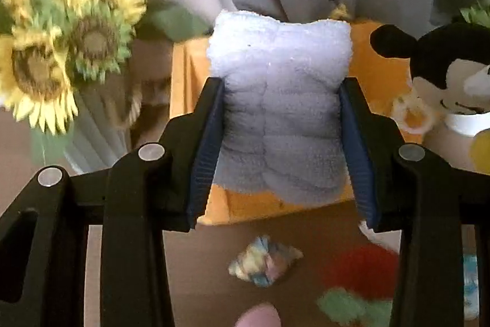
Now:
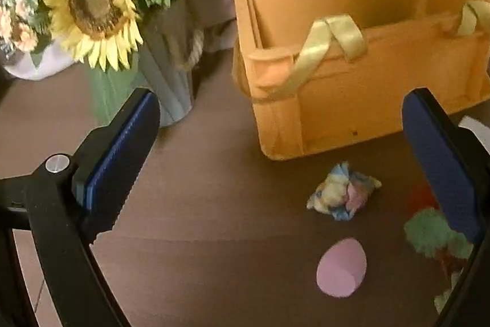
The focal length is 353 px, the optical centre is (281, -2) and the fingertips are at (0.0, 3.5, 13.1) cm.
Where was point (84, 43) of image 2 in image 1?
[25, 103]
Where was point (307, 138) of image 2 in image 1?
[233, 206]
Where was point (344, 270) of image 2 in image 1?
out of view
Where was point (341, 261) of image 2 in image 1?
[257, 324]
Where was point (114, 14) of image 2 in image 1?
[53, 83]
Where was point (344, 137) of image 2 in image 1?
[270, 207]
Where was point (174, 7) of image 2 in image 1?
[110, 79]
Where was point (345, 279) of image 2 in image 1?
out of view
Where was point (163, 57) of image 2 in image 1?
[101, 118]
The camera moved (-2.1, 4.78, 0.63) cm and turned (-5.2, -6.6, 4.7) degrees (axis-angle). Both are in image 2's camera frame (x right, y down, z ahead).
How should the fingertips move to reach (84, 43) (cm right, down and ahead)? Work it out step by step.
Match in image 1: (25, 103)
Lens distortion: too large to triangulate
Estimated depth ≈ 26.2 cm
Right of the camera ≈ -16.7 cm
Down from the camera ≈ 3.8 cm
From the fingertips = (right, down, depth) - fingertips = (-16.7, 3.8, 26.2) - (0.0, 3.5, 13.1) = (-16.7, 0.3, 13.1) cm
Between the fingers? no
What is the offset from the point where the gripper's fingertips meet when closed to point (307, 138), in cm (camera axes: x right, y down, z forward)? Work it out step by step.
Match in image 1: (233, 206)
Lens distortion: too large to triangulate
Estimated depth ≈ 34.2 cm
Right of the camera ≈ 2.7 cm
Down from the camera ≈ 14.5 cm
From the fingertips = (right, down, depth) - fingertips = (2.7, 14.5, 34.2) - (0.0, 3.5, 13.1) = (2.7, 11.0, 21.1) cm
Between the fingers? no
